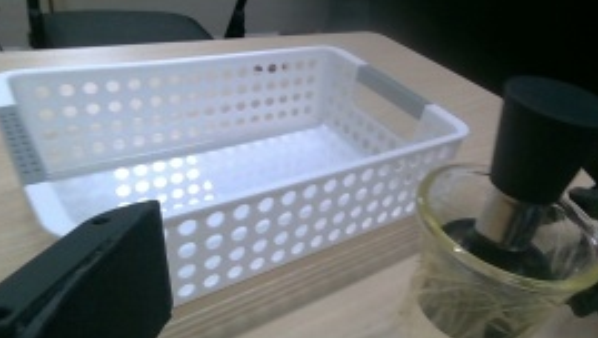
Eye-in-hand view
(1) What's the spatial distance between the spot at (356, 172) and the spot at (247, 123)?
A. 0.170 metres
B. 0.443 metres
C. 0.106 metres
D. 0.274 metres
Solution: A
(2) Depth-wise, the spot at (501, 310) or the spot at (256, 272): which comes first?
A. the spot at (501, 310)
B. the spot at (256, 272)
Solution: A
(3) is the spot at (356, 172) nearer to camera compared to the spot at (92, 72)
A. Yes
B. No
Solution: A
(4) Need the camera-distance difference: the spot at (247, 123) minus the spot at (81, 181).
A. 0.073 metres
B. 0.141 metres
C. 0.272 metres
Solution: A
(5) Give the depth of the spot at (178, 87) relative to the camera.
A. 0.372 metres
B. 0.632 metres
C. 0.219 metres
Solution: A
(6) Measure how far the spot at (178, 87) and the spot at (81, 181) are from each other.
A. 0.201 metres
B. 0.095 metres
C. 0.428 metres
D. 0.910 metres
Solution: B
